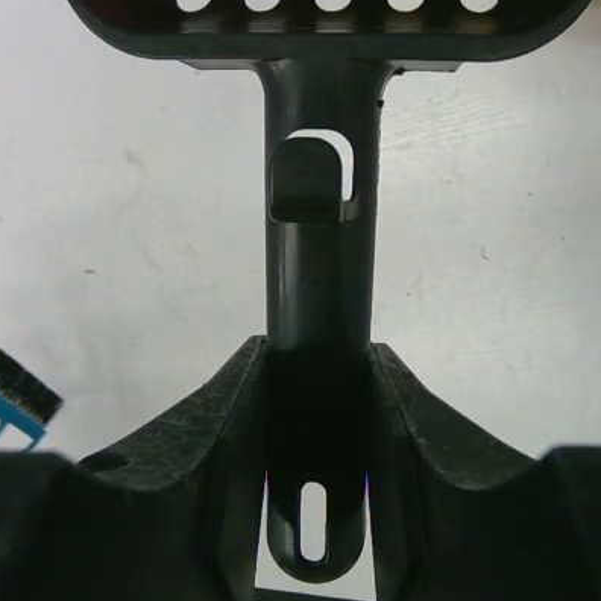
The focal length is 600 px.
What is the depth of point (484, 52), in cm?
11.2
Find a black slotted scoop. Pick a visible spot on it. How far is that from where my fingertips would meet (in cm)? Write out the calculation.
Where the fingertips would meet: pixel (319, 349), depth ~ 14.9 cm
Black slotted scoop: pixel (325, 64), depth ~ 11.3 cm
Ahead = object depth - fingertip depth = 11.3 - 14.9 = -3.6 cm
Right of the fingertips ~ 0.2 cm
Down from the fingertips ~ -5.9 cm
Total distance = sqrt(ahead**2 + right**2 + down**2) = sqrt((-3.6)**2 + 0.2**2 + (-5.9)**2) = 6.9 cm
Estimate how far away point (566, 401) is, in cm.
43.5
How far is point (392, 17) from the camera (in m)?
0.121
